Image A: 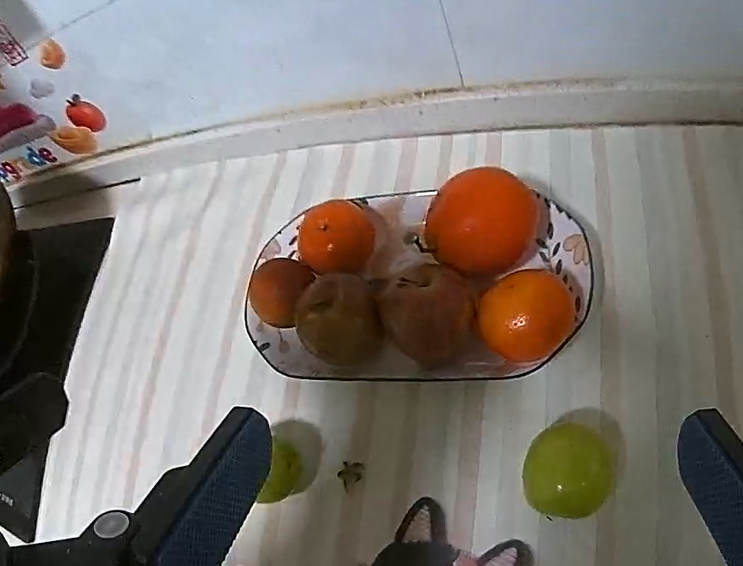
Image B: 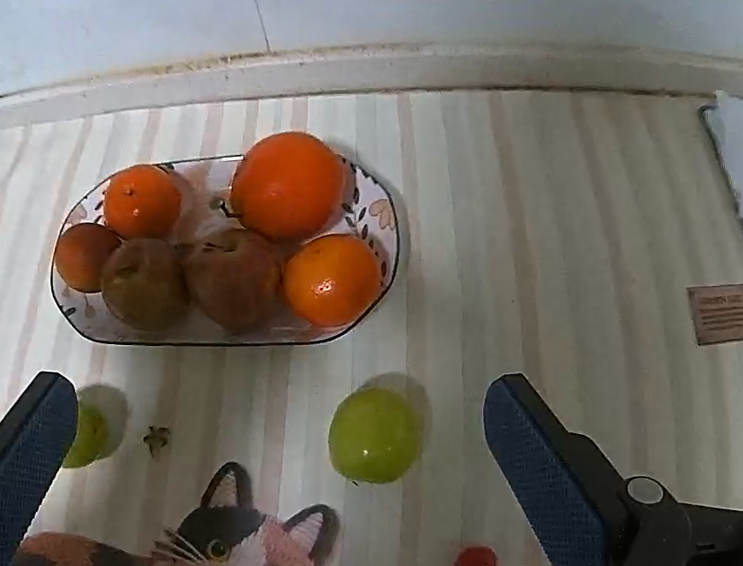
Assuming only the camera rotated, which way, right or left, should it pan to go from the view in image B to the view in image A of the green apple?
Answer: left
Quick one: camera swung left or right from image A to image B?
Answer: right
